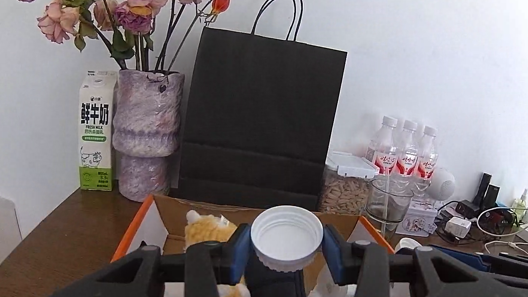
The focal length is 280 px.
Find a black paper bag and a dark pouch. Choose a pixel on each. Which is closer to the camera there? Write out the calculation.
Black paper bag: pixel (260, 127), depth: about 48.0 cm
Dark pouch: pixel (275, 286), depth: about 26.5 cm
Depths: 26.5 < 48.0
Answer: dark pouch
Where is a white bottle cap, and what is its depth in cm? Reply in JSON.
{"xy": [287, 239], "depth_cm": 14.1}
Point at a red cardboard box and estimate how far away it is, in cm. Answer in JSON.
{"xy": [132, 229], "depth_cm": 28.6}
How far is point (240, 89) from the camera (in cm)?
46.1
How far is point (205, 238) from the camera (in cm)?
23.2
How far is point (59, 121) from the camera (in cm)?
50.5
